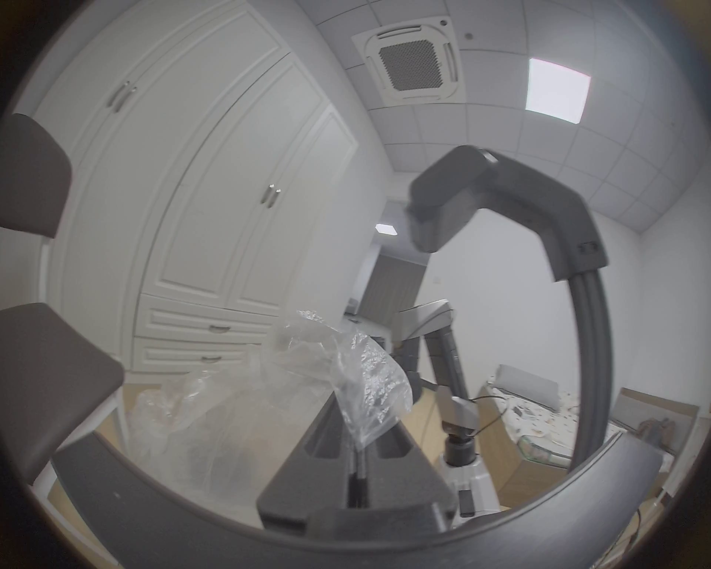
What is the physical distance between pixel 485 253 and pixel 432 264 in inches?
26.89

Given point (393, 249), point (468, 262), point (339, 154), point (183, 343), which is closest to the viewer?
point (183, 343)

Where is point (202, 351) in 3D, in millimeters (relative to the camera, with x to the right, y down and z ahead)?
(-750, 324, 763)

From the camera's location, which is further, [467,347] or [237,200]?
[467,347]

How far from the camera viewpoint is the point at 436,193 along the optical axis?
0.14 meters

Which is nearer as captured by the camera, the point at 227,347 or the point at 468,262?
the point at 227,347

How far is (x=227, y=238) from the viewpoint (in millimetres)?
748

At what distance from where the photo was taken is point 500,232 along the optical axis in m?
2.00

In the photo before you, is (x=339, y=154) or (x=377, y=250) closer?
(x=339, y=154)

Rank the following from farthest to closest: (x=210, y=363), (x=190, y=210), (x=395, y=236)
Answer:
(x=395, y=236)
(x=210, y=363)
(x=190, y=210)

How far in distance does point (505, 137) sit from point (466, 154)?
8.142ft

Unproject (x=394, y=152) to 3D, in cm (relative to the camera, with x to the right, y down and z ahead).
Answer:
(58.0, -198.3, 247.2)

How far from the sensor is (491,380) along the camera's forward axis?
162.8 centimetres

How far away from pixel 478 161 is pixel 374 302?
6294mm

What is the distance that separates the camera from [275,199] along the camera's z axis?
2.904ft

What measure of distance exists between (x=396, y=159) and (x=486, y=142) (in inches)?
54.15

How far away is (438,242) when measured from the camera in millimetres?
187

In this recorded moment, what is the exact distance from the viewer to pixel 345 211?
2.20 meters

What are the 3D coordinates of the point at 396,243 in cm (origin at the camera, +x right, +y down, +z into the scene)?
(134.8, -139.7, 618.5)

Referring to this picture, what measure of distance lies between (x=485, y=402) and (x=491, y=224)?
2.06 metres

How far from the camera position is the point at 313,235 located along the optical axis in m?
1.16

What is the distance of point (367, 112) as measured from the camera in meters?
1.89

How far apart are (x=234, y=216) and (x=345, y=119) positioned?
1.77 meters
